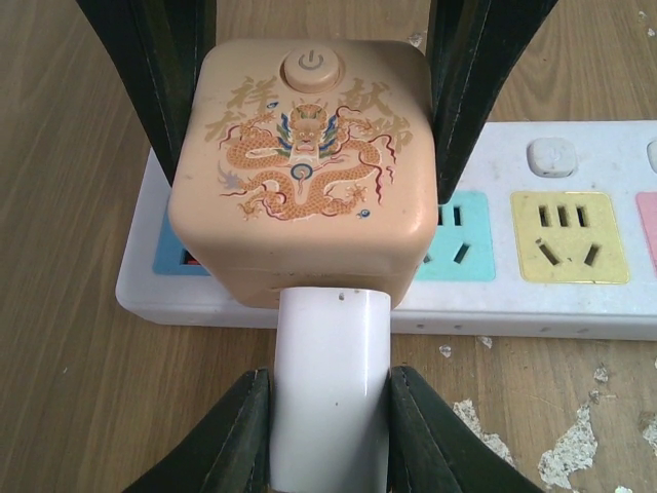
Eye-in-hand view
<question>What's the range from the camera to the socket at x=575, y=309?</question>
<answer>About 0.126 metres</answer>
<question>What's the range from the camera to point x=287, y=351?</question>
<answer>About 0.086 metres</answer>
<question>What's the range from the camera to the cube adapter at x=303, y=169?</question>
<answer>About 0.082 metres</answer>
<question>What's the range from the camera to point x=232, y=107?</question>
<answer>About 0.089 metres</answer>
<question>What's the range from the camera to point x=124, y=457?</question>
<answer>About 0.149 metres</answer>
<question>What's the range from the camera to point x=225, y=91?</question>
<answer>About 0.090 metres</answer>
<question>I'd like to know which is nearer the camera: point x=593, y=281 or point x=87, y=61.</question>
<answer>Point x=593, y=281</answer>
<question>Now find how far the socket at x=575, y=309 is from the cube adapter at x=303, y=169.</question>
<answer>About 0.100 metres</answer>
